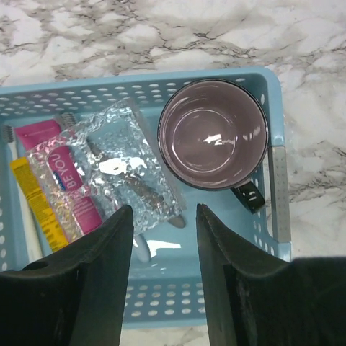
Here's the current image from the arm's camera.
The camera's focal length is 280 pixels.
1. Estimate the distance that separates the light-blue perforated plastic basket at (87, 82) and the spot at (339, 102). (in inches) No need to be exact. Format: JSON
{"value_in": 10}
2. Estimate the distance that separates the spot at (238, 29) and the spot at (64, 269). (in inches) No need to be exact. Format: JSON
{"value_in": 12}
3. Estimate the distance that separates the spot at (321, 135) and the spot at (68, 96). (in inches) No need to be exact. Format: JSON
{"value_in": 10}
